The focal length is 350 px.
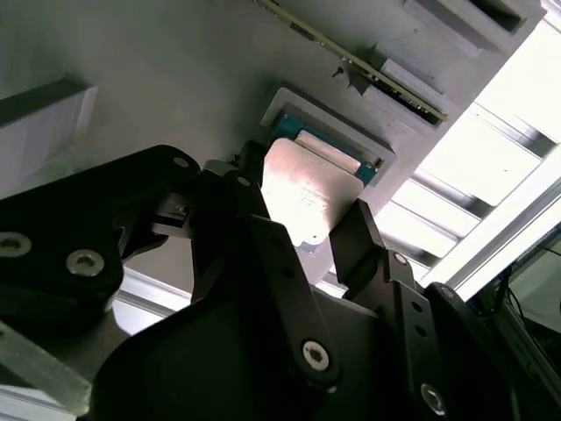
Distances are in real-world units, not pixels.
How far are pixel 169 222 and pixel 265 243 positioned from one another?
3.6cm

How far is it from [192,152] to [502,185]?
0.506 ft

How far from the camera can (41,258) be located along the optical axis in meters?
0.063

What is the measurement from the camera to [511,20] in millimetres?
111

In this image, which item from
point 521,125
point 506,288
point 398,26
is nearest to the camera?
point 398,26

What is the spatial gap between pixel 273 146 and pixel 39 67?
0.105 metres

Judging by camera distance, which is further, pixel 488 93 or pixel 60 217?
pixel 488 93

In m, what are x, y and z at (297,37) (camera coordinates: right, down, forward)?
(0.007, -0.067, 0.136)

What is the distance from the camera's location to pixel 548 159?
165 mm

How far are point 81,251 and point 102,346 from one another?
0.062 feet

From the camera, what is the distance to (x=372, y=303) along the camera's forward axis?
0.107 m

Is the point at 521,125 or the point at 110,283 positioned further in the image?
the point at 521,125

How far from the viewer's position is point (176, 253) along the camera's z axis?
19.4cm

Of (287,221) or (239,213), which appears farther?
(287,221)

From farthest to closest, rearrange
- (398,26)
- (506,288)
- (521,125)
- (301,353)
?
1. (506,288)
2. (521,125)
3. (398,26)
4. (301,353)

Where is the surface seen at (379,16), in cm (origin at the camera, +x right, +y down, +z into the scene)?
(3.8, -7.3, 13.1)

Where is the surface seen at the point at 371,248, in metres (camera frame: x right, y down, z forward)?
(0.034, 0.015, 0.130)

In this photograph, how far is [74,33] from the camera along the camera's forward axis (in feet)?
0.448

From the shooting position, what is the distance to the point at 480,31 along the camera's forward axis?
4.40 inches

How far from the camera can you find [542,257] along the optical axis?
1.057 metres

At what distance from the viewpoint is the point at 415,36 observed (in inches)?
5.27

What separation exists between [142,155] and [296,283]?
0.061 metres

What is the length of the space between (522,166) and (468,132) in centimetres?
3.5
